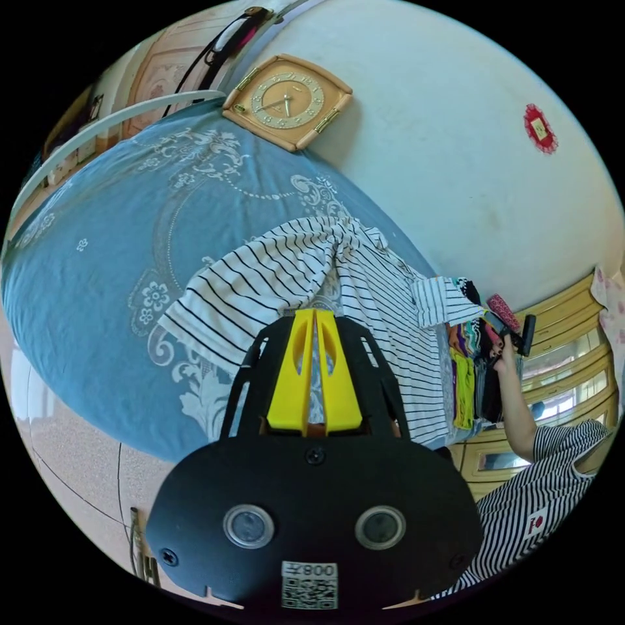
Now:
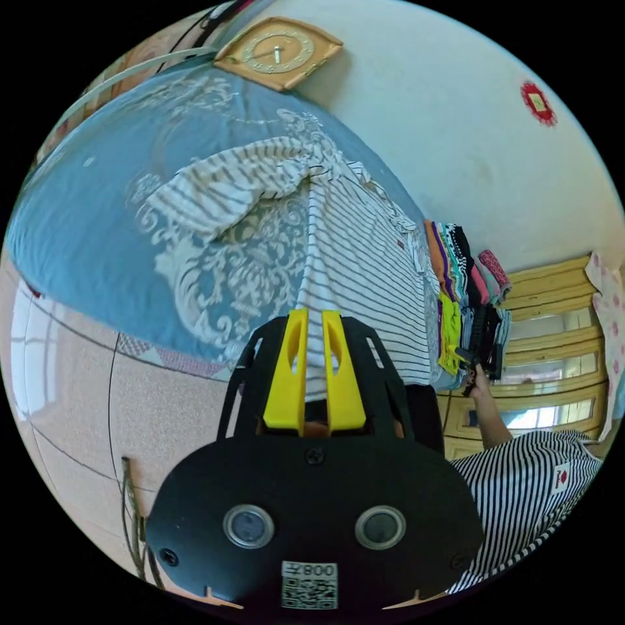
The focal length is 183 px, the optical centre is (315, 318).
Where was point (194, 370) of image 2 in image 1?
hidden
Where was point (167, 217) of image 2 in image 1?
[185, 347]
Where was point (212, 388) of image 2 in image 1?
hidden
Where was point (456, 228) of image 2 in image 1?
[467, 283]
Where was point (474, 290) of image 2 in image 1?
[486, 340]
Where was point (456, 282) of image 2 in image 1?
[469, 340]
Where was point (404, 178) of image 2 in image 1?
[415, 236]
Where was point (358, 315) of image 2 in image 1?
hidden
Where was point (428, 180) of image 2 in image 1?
[438, 236]
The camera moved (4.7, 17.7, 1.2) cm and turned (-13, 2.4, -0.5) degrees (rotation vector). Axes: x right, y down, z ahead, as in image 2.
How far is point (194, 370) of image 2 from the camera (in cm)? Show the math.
In image 1: hidden, so can't triangulate
Estimated depth: about 81.8 cm
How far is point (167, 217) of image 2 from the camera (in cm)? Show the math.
In image 1: (185, 347)
Lens distortion: too large to triangulate
Estimated depth: about 24.5 cm
